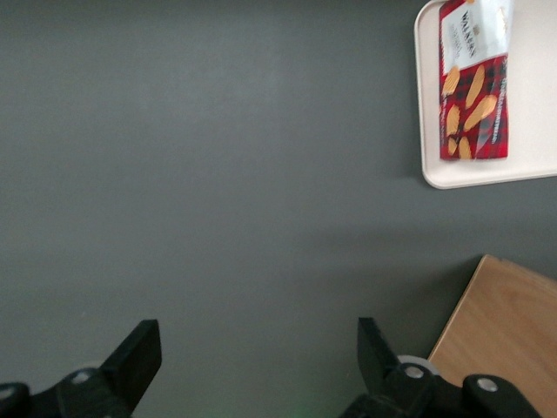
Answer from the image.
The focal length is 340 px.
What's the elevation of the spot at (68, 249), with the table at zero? It's 0.0 in up.
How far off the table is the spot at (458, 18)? It's 1.7 in up.
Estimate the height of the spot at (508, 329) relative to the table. It's 5.0 in up.
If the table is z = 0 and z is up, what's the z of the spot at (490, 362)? Its height is 5.0 in.
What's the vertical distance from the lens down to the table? It's 21.1 in up.
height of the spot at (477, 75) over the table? Its height is 2.9 in.
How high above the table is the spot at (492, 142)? Its height is 3.2 in.
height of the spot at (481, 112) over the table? Its height is 3.1 in.
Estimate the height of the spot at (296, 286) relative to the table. Its height is 0.0 in.
